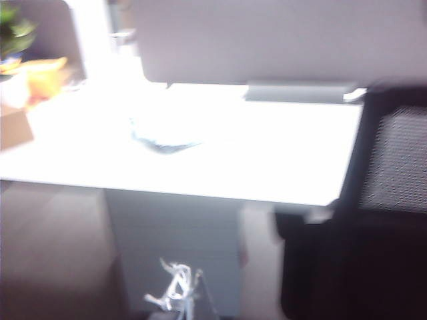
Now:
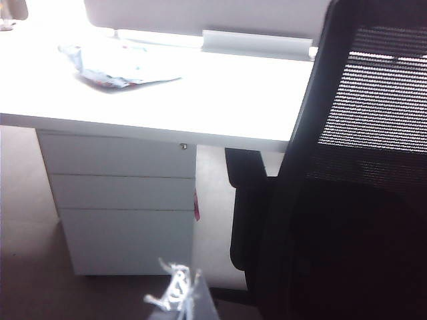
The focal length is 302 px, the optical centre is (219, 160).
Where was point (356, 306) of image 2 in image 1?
out of view
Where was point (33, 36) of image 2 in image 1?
[98, 94]
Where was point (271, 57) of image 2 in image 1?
[315, 101]
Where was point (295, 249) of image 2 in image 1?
[347, 310]
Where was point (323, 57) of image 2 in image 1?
[363, 134]
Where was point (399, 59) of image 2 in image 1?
out of view
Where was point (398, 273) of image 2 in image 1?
out of view
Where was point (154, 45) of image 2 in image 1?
[202, 96]
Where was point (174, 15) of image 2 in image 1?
[221, 68]
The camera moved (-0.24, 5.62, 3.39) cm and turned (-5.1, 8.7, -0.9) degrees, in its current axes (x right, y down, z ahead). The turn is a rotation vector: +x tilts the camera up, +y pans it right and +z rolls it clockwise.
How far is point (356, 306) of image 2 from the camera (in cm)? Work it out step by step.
Match in image 1: out of view, so can't triangulate
Depth ≈ 63.8 cm
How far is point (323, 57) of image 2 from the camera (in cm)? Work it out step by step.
Match in image 1: (363, 134)
Lens distortion: small
Without the rotation = (363, 134) rotated by (5.1, -8.7, 0.9) degrees = (312, 111)
Disparity in y = 111 − 57 = 54 px
Pixels from centre = 111 − 160 = -49 px
Depth = (focal length × move down − pixels from centre × move ahead) / disparity = (302 × 5.62 − (-49) × 3.39) / 54 = (1697.24 − (-166.11)) / 54 = 1863.35 / 54 = 34.5 cm
